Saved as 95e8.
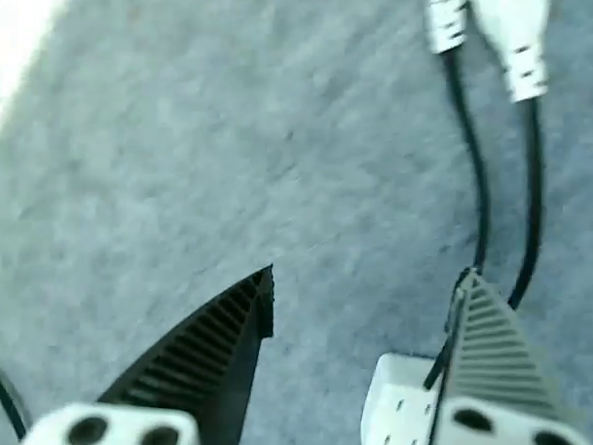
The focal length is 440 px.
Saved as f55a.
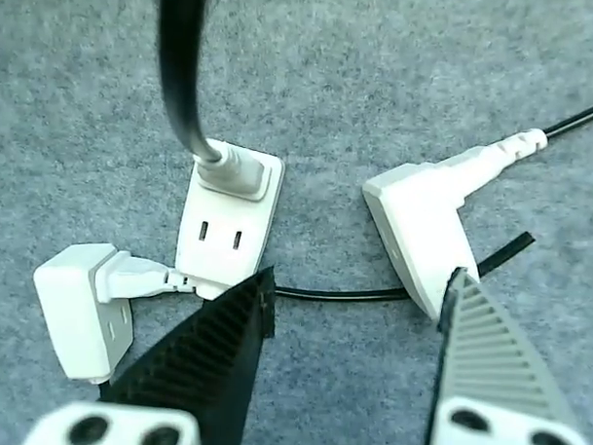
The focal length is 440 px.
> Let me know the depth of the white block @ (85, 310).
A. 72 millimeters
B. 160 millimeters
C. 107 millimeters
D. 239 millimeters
B
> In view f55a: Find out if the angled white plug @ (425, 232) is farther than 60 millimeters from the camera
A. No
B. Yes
B
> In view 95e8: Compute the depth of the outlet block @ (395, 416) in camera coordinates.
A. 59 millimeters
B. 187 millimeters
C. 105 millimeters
B
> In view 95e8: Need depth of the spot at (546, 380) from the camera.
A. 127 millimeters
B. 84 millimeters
B
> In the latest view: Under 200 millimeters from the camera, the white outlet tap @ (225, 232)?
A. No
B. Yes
B
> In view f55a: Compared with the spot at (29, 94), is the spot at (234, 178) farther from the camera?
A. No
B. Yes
A
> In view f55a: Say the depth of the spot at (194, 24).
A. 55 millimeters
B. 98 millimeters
A
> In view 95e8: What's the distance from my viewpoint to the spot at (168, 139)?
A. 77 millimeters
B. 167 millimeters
B
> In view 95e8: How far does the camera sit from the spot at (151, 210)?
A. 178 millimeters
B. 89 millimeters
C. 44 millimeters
A
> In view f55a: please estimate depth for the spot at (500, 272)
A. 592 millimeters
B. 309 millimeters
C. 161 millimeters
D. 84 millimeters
C
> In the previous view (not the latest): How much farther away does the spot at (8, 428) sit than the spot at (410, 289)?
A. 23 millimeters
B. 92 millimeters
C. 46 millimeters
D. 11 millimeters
C
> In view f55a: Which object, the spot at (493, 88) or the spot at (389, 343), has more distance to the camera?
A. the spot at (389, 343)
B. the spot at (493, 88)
A
